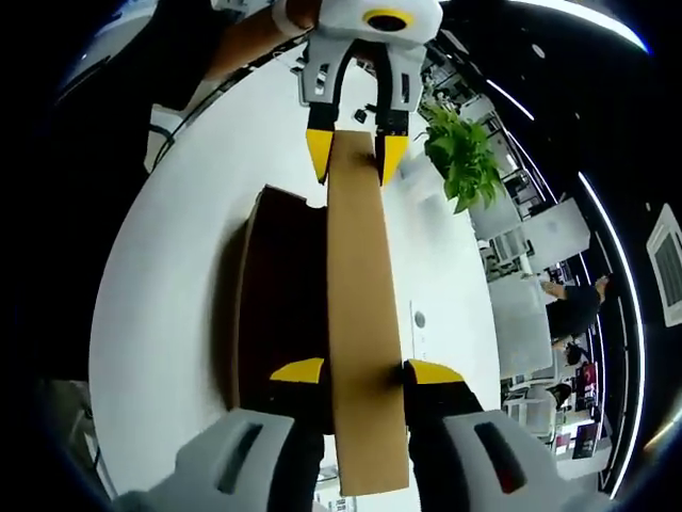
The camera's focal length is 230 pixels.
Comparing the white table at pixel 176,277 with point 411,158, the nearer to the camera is the white table at pixel 176,277.
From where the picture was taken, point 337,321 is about 0.117 m away.
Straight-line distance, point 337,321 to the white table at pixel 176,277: 0.249 m.
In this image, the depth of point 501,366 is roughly 0.782 m.
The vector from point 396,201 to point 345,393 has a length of 0.597 m.
